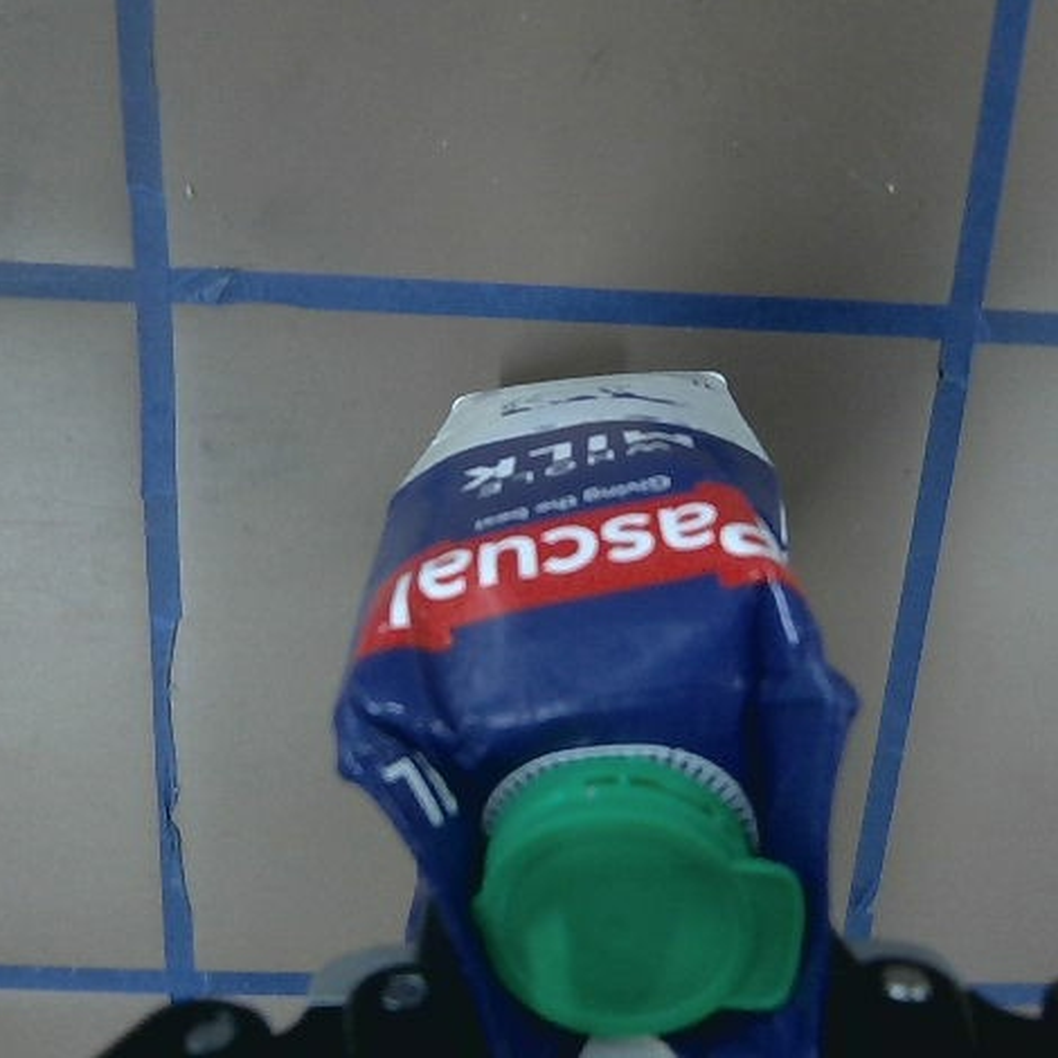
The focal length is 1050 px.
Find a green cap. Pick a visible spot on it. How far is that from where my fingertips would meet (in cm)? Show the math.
Where the fingertips would meet: at (603, 894), depth ≈ 16.0 cm
Green cap: at (629, 910), depth ≈ 12.0 cm
Forward = object depth - fingertip depth = 12.0 - 16.0 = -4.0 cm
Right of the fingertips ≈ 0.0 cm
Down from the fingertips ≈ -1.3 cm
Straight-line distance = √(forward² + right² + down²) = √((-4.0)² + 0.0² + (-1.3)²) = 4.2 cm
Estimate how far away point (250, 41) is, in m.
0.283
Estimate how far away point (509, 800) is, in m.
0.129
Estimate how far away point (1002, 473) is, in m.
0.326
